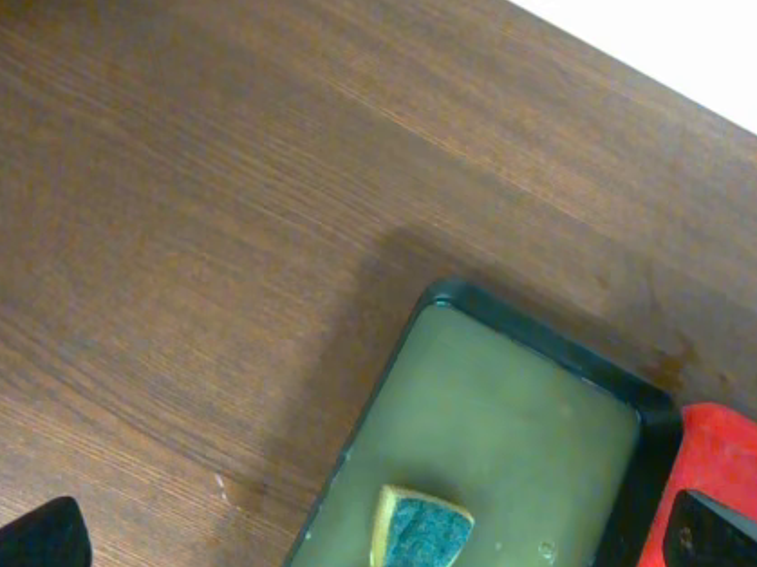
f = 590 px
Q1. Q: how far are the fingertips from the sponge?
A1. The gap from the gripper tips to the sponge is around 26.3 cm.

